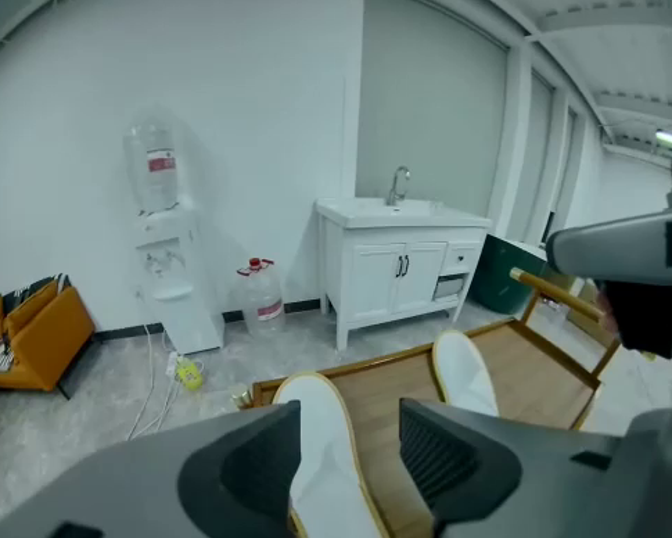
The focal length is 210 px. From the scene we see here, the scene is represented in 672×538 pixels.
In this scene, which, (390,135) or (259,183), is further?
(390,135)

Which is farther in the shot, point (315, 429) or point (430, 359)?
point (430, 359)

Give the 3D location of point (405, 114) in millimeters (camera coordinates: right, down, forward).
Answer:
(455, -1080, 1261)

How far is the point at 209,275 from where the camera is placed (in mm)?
1232

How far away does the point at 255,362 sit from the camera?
1094mm

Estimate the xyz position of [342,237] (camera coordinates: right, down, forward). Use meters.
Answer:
(0.029, -0.136, 0.910)

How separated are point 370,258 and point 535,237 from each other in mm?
2693

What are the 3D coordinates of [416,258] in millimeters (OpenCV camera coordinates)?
(425, -62, 1069)

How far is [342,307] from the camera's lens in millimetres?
1069

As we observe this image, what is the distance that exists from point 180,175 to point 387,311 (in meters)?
1.39

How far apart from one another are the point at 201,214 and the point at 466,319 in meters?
1.98

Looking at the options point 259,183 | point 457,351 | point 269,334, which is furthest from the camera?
point 269,334

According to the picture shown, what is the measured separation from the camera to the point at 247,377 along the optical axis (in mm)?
996

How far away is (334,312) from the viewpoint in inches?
60.70

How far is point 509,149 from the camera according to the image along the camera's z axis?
1.53m

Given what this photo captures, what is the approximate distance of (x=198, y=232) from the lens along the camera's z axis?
1117mm

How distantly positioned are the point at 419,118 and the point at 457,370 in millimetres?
1651

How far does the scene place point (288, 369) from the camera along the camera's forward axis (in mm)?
1060

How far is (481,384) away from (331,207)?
97.7cm

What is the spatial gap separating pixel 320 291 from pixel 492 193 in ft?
6.41

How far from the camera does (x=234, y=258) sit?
49.68 inches

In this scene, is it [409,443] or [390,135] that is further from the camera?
[390,135]

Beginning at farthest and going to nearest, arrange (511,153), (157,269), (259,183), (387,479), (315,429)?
(511,153) → (259,183) → (157,269) → (315,429) → (387,479)
